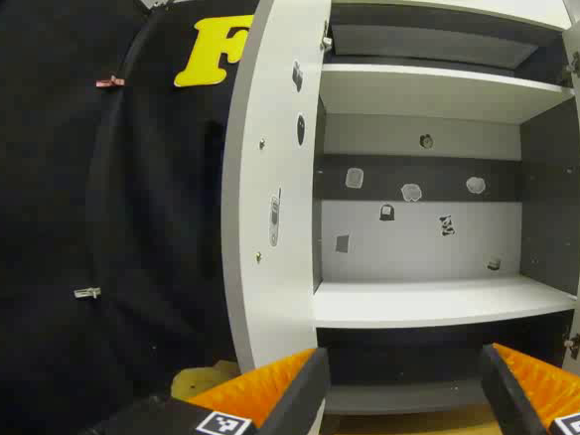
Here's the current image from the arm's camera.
> Depth to the shoe cabinet located at (443, 168), please. Round it.
Around 67 centimetres.
> What's the depth to the spot at pixel (355, 45)? Round it.
About 63 centimetres from the camera.
> Depth reading at the spot at pixel (264, 283)? Round it.
26 centimetres or so.
> What distance separates the spot at pixel (361, 171) from the camera? Round it.
About 72 centimetres from the camera.
> Need the camera-distance difference: the spot at pixel (463, 127) minus the spot at pixel (494, 361). Round it.
Something like 54 centimetres.
> quick q: the spot at pixel (292, 273) under 60 centimetres from the cam? Write 1 for yes and 0 for no.
1
> What's the depth of the spot at pixel (298, 249) in this frame? Round it.
Estimated at 39 centimetres.
> How far would I have to move to get from the spot at pixel (494, 361) to the shoe cabinet located at (443, 168) in a straight line? Round it.
Looks like 66 centimetres.
